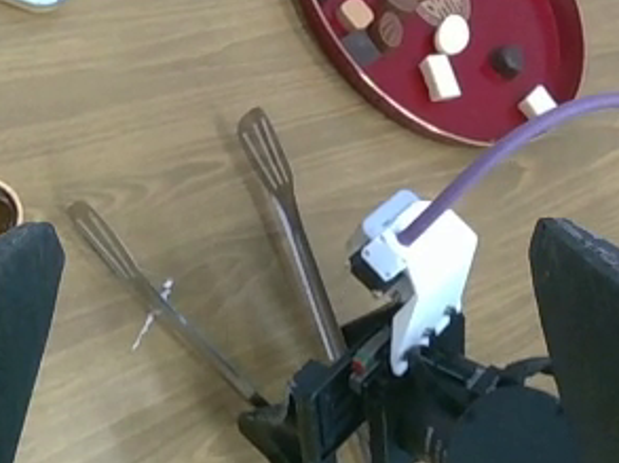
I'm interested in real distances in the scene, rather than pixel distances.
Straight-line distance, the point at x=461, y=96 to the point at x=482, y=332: 7.5 inches.
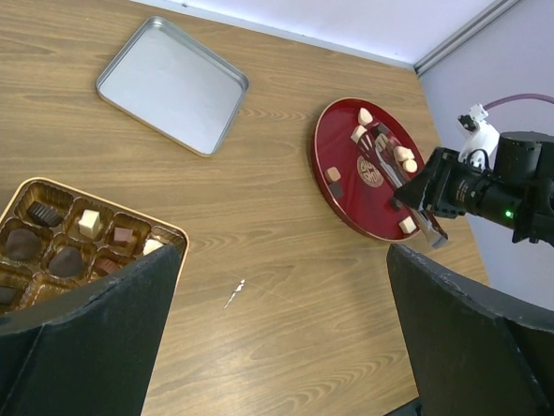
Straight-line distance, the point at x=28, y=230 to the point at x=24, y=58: 9.4 inches.
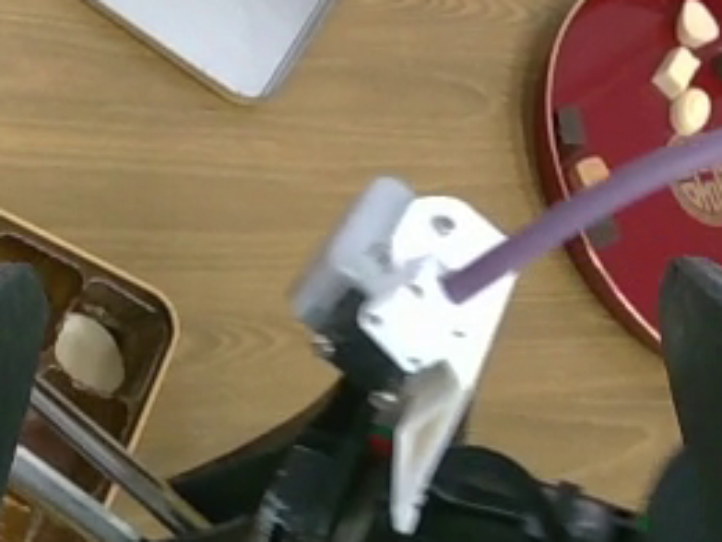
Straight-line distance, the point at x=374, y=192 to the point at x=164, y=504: 6.0 inches.
